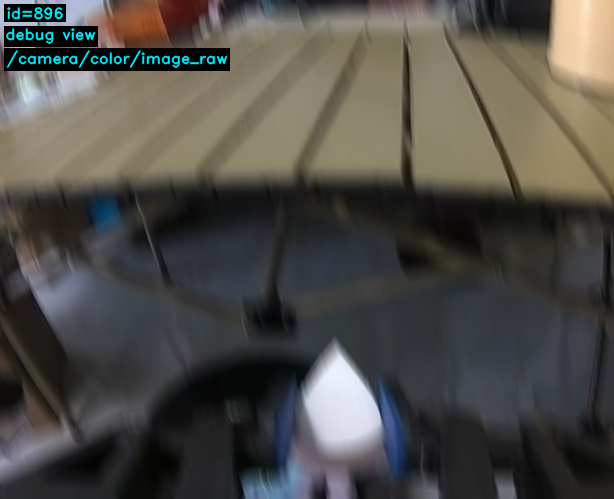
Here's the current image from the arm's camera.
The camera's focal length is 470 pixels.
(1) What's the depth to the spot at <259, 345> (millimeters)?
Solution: 849 millimetres.
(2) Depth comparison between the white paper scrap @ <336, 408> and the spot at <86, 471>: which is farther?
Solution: The white paper scrap @ <336, 408>.
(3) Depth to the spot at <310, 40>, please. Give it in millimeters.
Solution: 652 millimetres.
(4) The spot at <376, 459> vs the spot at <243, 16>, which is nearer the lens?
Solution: The spot at <376, 459>.
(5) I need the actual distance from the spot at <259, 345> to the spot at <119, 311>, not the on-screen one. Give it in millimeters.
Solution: 353 millimetres.
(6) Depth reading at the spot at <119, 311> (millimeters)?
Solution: 972 millimetres.
